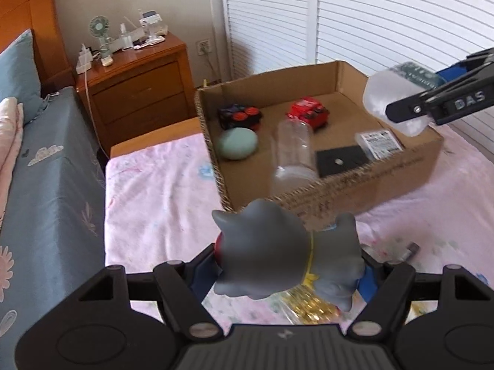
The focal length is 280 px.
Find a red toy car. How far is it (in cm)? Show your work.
Location: (307, 108)
Opposite edges: (292, 103), (327, 120)
Apparent size = √((327 − 292)² + (120 − 103)²) = 39 px
Actual size ≈ 5.6 cm
Depth = focal length × actual size / apparent size = 280 × 5.6 / 39 = 40.2 cm
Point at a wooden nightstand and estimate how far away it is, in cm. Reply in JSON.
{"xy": [144, 92], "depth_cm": 96.0}
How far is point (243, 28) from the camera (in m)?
1.19
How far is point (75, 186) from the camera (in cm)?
55.2
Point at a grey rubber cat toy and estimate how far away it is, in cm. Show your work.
Location: (264, 254)
Opposite edges: (216, 244), (363, 262)
Apparent size = √((363 − 216)² + (262 − 244)²) = 148 px
Actual size ≈ 6.5 cm
Depth = focal length × actual size / apparent size = 280 × 6.5 / 148 = 12.3 cm
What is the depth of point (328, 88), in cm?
46.1
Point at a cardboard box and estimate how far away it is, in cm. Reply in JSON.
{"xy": [338, 85], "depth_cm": 46.3}
